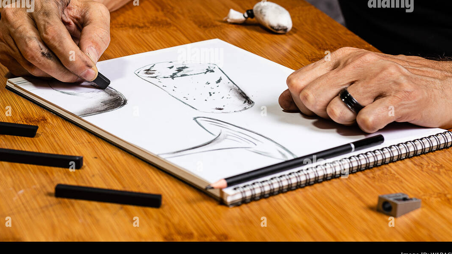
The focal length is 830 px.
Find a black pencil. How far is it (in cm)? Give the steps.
Pixel: (297, 162)
Opposite edges: (206, 187), (383, 137)
Span in the image = √((383 − 206)² + (187 − 137)²) = 184 px
True span ≈ 15.1 cm
Depth = focal length × true span ÷ span in the image = 830 × 15.1 ÷ 184 = 68.1 cm
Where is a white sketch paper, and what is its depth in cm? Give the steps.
Pixel: (184, 122)
Opposite edges: (18, 86), (436, 132)
Span in the image = √((436 − 18)² + (132 − 86)²) = 421 px
True span ≈ 38.1 cm
Depth = focal length × true span ÷ span in the image = 830 × 38.1 ÷ 421 = 75.1 cm
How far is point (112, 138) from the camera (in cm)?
72.6
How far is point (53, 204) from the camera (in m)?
0.648
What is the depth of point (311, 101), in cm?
74.0
